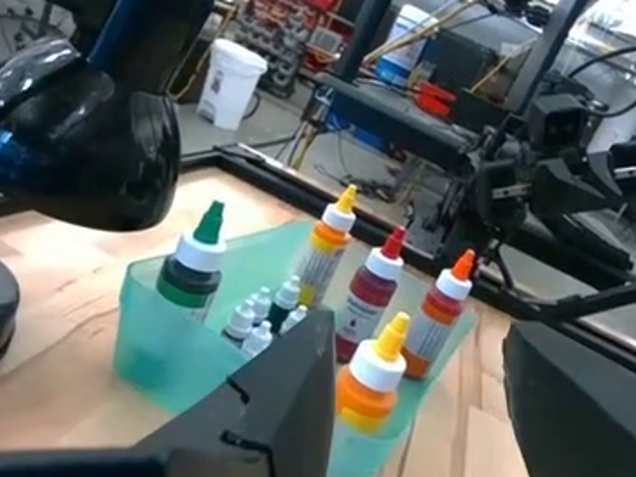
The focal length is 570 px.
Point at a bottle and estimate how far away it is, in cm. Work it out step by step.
Pixel: (373, 289)
Opposite edges: (349, 284), (389, 303)
Size in the image = sqrt((389 - 349)^2 + (303 - 284)^2) = 44 px
Actual size ≈ 3.6 cm
Distance from the camera = focal length * actual size / size in the image = 570 * 3.6 / 44 = 46.6 cm
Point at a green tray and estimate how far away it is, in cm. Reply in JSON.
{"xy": [173, 357], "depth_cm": 33.3}
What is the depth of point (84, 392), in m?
0.327
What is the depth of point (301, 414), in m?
0.076
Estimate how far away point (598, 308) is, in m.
0.738
